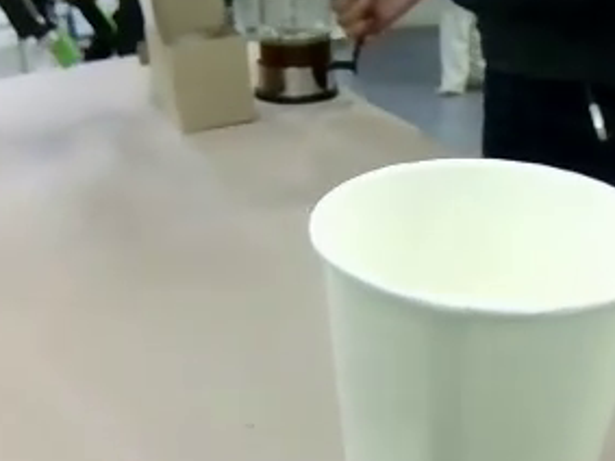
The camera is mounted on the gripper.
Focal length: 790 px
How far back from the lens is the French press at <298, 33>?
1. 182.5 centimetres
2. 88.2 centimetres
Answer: 2.
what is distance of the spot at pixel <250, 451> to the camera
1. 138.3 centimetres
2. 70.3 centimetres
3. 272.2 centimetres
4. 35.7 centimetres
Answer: 4.
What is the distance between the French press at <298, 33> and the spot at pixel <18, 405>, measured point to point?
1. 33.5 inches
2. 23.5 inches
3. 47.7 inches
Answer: 2.
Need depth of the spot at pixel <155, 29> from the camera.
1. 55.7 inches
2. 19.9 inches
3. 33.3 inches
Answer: 3.
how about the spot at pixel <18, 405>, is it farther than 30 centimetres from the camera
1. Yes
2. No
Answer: 1.
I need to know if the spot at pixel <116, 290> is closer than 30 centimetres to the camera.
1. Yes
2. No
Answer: 2.
